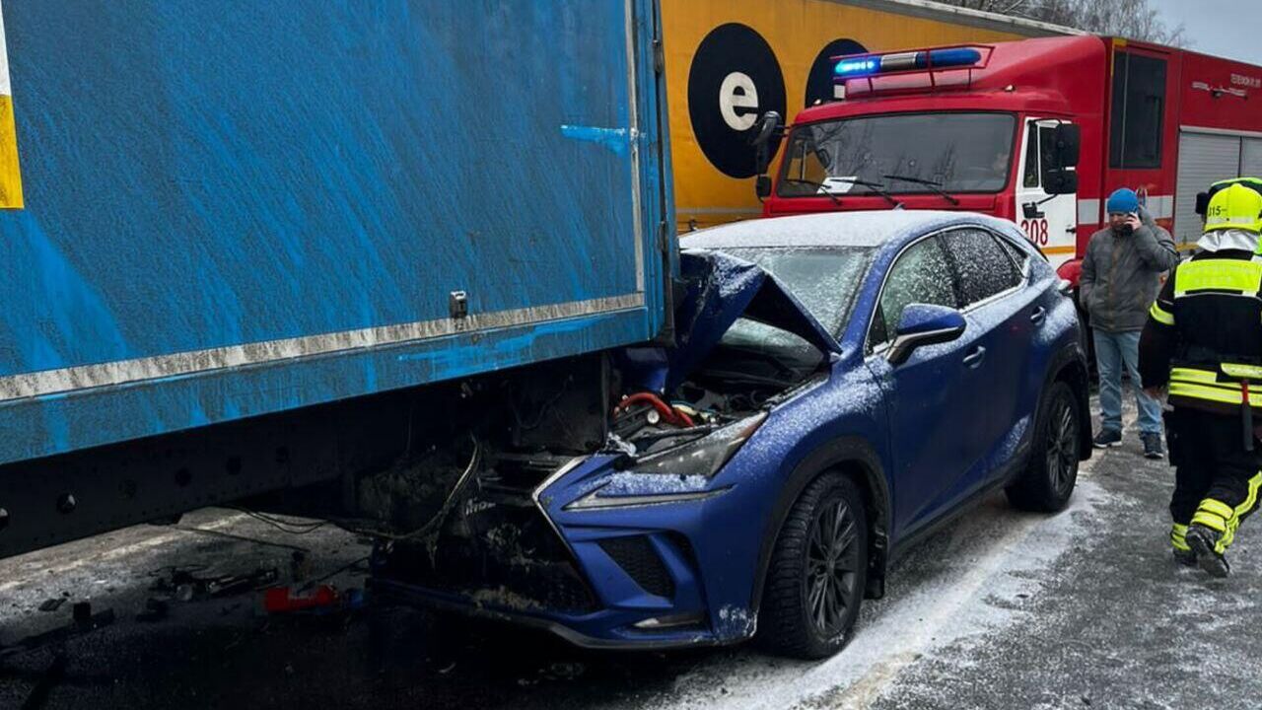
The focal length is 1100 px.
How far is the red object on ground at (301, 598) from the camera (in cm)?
466.4
